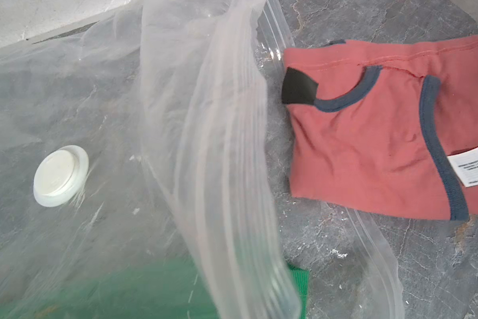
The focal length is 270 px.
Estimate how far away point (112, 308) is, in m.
0.21
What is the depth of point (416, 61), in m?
0.30
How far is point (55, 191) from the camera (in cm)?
24.5
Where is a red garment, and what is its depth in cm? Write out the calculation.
Pixel: (364, 156)
Opposite edges: (458, 38), (470, 213)
Size in the image = sqrt((470 - 458)^2 + (213 - 38)^2) = 175 px
Real size: about 18.0 cm
Distance = focal length * real size / size in the image = 270 * 18.0 / 175 = 27.8 cm
